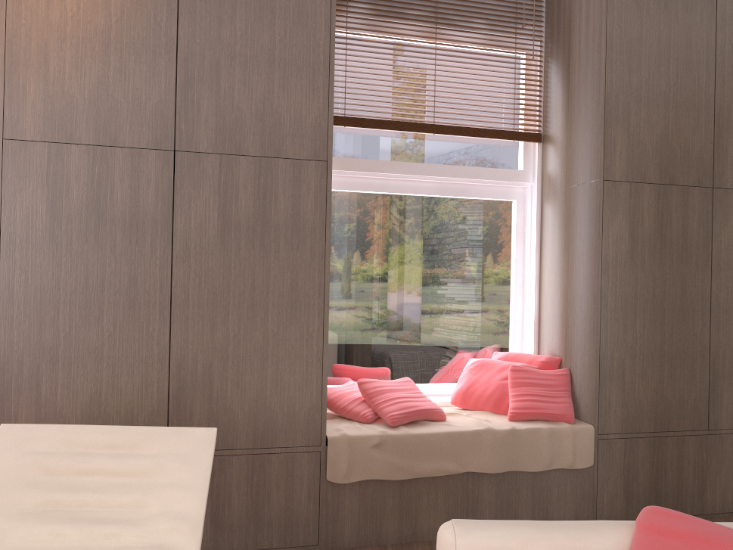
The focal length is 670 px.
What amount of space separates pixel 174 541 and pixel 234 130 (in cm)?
176

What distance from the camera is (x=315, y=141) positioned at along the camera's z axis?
3097 millimetres

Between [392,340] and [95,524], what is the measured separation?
7.14 ft

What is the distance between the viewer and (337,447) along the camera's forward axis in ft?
10.2

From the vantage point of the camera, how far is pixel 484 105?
3939mm

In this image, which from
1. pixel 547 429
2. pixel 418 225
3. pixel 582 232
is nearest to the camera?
pixel 547 429

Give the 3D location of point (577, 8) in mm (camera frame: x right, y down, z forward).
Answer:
(1167, -1471, 3708)

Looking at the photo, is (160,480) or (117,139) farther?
(117,139)

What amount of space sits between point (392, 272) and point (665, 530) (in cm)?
272

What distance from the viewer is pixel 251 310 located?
9.91 feet

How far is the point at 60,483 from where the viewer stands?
6.89 ft

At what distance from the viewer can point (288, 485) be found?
10.0 feet

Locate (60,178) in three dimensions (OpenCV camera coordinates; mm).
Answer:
(-1283, -406, 2827)

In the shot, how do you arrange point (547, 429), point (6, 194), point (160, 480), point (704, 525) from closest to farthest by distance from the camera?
1. point (704, 525)
2. point (160, 480)
3. point (6, 194)
4. point (547, 429)

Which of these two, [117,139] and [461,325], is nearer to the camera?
[117,139]

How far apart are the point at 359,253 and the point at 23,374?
1.85 metres

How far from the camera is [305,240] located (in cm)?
308

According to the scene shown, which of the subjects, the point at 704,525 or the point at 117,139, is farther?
the point at 117,139

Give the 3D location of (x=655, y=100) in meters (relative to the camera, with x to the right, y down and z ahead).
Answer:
(1.53, -0.92, 3.55)

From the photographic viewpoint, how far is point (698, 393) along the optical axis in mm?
3610

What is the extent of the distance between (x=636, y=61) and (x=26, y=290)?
3156 mm

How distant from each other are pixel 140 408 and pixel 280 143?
132 cm

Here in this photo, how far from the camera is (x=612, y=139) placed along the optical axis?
11.4ft
